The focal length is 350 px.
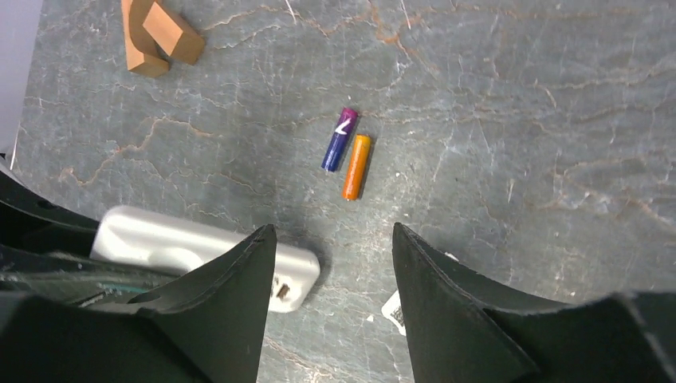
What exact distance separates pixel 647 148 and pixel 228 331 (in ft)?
0.66

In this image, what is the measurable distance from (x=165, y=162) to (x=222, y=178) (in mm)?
75

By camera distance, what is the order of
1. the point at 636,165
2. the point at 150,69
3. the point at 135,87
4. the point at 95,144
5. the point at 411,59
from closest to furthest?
1. the point at 636,165
2. the point at 411,59
3. the point at 150,69
4. the point at 135,87
5. the point at 95,144

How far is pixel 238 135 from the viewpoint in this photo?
0.925ft

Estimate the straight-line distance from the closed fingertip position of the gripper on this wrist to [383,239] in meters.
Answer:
0.08

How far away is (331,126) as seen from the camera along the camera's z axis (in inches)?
9.57

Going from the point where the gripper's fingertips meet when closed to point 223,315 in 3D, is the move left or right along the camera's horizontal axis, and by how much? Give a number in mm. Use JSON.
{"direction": "left", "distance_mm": 25}

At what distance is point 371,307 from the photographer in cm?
22.9

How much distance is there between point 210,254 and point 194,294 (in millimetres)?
128

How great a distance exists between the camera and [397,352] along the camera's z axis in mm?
221

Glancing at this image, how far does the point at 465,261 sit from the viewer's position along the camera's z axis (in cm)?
20.2

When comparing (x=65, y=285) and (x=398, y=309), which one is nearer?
(x=65, y=285)

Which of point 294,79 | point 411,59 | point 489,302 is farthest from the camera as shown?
point 294,79

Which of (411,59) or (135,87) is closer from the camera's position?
(411,59)

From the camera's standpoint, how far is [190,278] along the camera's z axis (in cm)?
8.9

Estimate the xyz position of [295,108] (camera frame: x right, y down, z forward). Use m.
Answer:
(-0.030, -0.062, 0.257)

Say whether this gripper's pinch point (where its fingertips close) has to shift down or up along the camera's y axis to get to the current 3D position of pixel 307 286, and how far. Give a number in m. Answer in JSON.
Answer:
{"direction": "down", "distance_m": 0.046}

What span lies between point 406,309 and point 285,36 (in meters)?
0.22

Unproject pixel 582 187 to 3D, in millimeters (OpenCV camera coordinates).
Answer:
(126, -3, 175)

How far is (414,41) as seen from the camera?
8.48 inches

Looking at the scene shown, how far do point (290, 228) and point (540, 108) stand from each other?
17.8cm

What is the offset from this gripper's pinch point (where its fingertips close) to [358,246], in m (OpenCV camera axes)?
(0.016, 0.020, 0.084)

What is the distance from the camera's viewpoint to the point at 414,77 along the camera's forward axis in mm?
216

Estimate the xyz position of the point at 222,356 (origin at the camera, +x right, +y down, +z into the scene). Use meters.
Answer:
(-0.027, 0.039, 0.081)

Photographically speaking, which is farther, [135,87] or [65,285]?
[135,87]

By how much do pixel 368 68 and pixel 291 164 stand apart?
0.289 ft

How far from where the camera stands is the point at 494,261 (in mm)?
194
